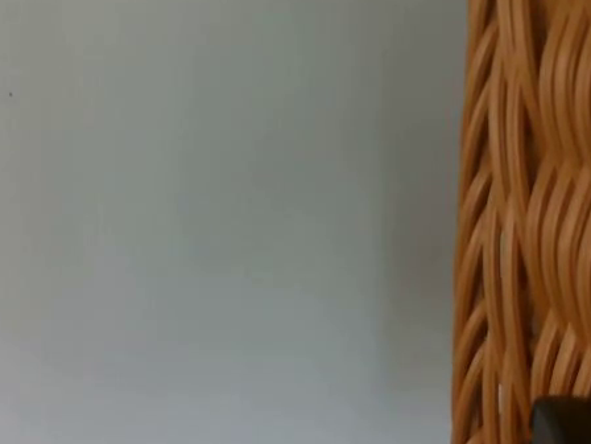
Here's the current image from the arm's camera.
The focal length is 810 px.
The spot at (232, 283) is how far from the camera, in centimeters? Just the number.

30.1

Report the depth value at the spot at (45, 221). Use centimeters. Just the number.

27.1

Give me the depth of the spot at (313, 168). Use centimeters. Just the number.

31.3

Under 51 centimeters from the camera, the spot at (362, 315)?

Yes

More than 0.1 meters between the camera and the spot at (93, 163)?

Yes

